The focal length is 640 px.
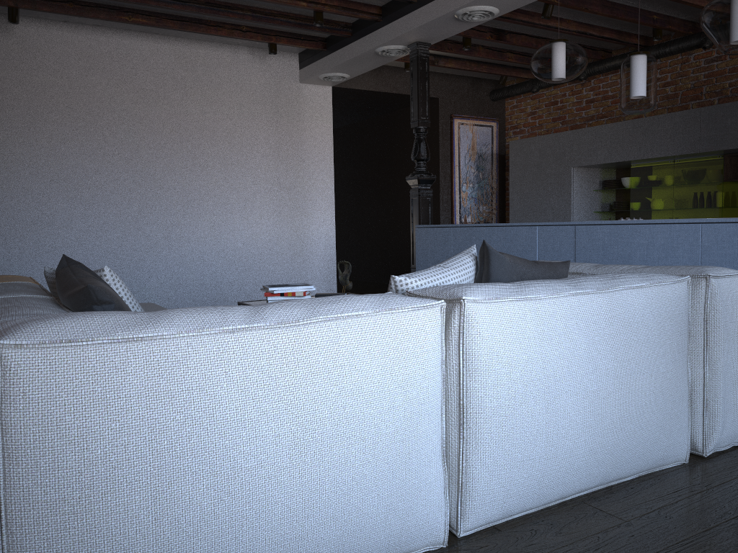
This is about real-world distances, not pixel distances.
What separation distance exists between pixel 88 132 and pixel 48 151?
39 centimetres

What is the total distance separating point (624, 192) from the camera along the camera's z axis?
7041mm

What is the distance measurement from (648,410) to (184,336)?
1.48m

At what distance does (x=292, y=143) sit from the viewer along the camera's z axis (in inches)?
275

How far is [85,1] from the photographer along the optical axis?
5.24m

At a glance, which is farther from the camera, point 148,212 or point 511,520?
point 148,212

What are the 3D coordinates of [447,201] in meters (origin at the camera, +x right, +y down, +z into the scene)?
(0.99, -1.00, 8.12)

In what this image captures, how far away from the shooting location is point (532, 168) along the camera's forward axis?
724 centimetres

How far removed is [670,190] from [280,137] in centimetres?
399

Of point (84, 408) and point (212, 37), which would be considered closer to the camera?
point (84, 408)

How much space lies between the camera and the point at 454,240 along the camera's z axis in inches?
192

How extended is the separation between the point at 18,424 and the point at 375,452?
743 millimetres

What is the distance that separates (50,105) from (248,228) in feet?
7.06

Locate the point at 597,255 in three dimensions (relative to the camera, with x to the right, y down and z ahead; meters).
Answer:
(1.34, -0.15, 3.75)

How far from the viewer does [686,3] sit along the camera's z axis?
5.25 metres

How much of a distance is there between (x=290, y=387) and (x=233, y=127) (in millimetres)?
5684

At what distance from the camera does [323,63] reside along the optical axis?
255 inches

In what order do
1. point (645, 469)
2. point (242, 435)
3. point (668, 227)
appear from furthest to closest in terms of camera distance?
point (668, 227), point (645, 469), point (242, 435)

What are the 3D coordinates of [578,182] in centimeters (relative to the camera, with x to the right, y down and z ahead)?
(223, -105, 682)

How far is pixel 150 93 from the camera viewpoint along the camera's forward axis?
20.3 feet

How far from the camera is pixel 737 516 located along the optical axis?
181 cm

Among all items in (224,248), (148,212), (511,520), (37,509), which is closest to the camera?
(37,509)

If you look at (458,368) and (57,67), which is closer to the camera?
(458,368)
